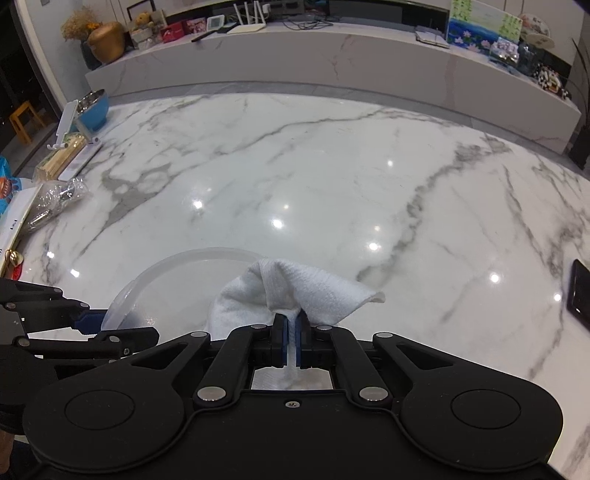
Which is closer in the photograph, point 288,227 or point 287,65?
point 288,227

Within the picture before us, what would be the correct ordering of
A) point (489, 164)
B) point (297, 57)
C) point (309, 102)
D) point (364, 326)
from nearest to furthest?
point (364, 326) → point (489, 164) → point (309, 102) → point (297, 57)

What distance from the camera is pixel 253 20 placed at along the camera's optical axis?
1.19m

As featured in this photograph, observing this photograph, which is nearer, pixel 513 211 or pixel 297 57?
pixel 513 211

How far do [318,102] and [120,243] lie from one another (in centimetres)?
37.4

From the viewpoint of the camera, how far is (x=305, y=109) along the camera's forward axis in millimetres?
408

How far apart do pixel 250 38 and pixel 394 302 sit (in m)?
1.52

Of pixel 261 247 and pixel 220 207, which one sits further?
pixel 220 207

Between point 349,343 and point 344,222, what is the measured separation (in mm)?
207

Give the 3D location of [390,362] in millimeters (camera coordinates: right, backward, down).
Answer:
(29, -74, 34)

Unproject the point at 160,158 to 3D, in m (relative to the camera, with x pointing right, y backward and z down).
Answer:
(-0.209, -0.378, -0.140)

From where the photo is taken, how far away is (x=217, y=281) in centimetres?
25.7

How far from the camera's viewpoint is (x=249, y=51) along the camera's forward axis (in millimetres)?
1224

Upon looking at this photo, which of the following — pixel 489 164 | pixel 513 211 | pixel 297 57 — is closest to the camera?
pixel 513 211

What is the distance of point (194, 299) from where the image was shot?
9.83 inches

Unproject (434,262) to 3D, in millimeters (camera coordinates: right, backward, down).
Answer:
(138, -246, 14)

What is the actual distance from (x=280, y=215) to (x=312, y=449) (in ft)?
0.86

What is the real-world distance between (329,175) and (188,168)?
194 mm

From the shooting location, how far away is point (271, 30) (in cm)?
111.1

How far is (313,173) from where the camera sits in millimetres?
323

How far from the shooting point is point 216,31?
1.26m

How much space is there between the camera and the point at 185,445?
0.130ft

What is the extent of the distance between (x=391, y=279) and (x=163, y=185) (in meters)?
0.31
